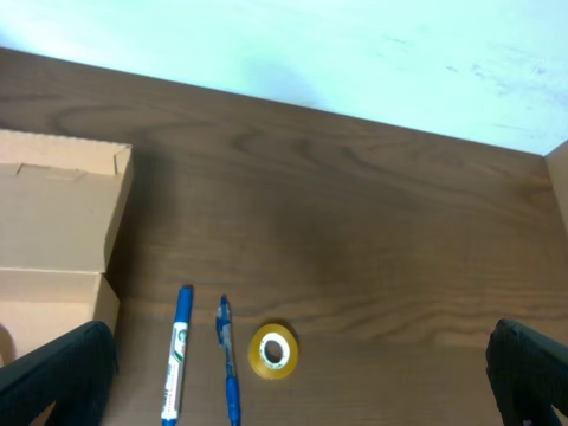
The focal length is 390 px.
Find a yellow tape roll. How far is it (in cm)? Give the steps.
Position in the image: (271, 368)
Endpoints: (273, 323), (273, 379)
Size in the image = 379 - 323 = 56 px
Physical size ≈ 5.9 cm
Depth = focal length * physical size / size in the image = 390 * 5.9 / 56 = 41.1 cm
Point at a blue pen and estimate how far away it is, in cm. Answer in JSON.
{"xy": [176, 350], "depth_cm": 40.3}
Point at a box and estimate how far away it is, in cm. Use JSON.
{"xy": [26, 191], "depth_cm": 38.1}
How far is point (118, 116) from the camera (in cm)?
52.9
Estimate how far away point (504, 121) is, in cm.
63.0
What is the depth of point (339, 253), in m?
0.514
